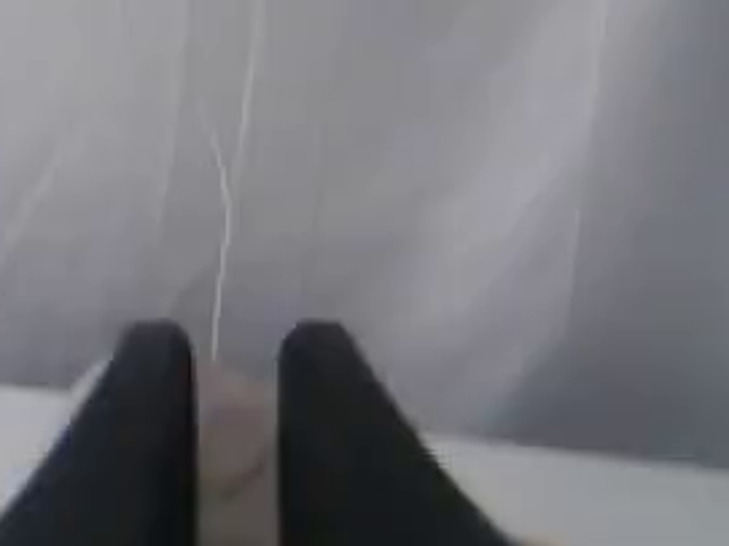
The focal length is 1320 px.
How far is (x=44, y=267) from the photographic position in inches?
25.45

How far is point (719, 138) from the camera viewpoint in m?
0.623

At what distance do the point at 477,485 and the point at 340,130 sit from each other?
16.8cm

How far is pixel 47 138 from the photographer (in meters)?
0.626

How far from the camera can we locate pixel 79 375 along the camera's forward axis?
2.178ft

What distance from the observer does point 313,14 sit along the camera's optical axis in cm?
60.8

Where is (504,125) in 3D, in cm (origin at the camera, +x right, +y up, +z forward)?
(6.5, 6.9, 62.2)

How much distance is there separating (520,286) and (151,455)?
1.839ft

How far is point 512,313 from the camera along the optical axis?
25.62 inches

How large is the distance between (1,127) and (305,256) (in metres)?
0.160

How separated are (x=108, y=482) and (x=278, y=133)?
0.543m

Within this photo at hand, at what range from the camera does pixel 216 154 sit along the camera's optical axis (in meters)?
0.629

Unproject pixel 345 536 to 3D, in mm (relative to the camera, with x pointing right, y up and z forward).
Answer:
(-1, -16, 86)

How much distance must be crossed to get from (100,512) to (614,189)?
563 millimetres

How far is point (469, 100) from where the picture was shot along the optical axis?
618 millimetres

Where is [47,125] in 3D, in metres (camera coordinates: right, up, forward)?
(-0.152, 0.070, 0.624)

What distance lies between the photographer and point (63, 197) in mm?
635

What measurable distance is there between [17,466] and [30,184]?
0.131m
